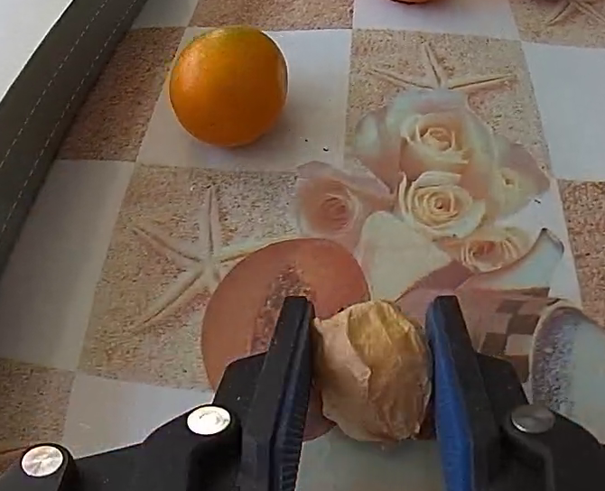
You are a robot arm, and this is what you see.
Prompt: What's the front-to-back distance from the papery husked fruit near (375, 369) to the loose orange near (228, 98), relative to the camera in cm?
Response: 4.0 centimeters

Prompt: What's the front-to-back distance from point (80, 309) to point (412, 40), relative to the camera in cm?
Response: 4.7 centimeters

Prompt: Guess how far the empty grey tray near (48, 112) is from the lens. (Unit: cm)
Response: 15.4 centimeters

Prompt: I'd like the distance from the camera to point (488, 117). (Unit: cm)
Response: 16.3 centimeters

Prompt: Does point (185, 73) sit beyond the 10 centimeters mark from the camera?
Response: yes

Prompt: need distance the empty grey tray near (48, 112) to point (185, 73)
(Unit: cm)
Response: 4.8 centimeters

